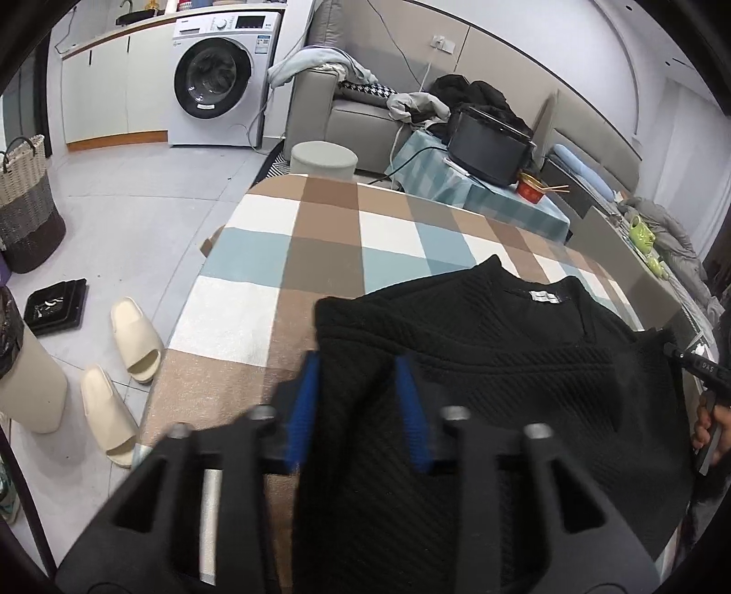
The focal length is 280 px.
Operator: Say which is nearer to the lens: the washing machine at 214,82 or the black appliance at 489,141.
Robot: black appliance
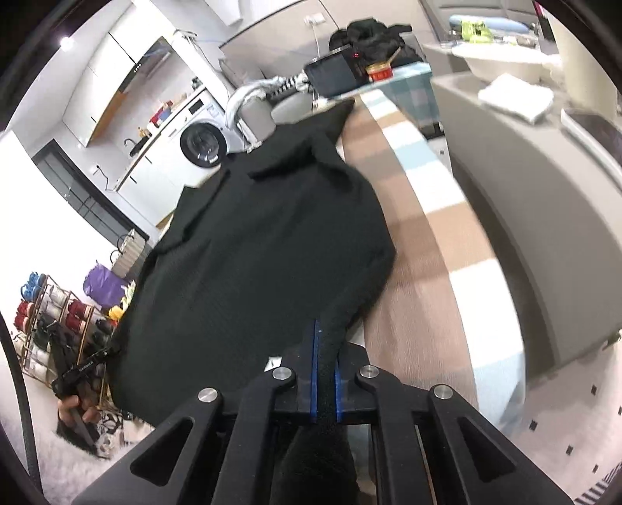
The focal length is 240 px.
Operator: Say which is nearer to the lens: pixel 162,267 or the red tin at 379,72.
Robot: pixel 162,267
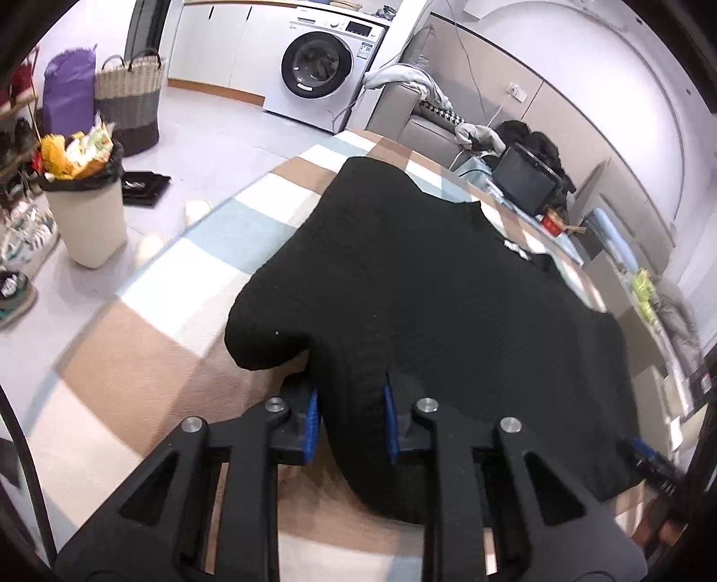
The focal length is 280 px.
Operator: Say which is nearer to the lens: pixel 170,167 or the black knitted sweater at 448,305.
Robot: black knitted sweater at 448,305
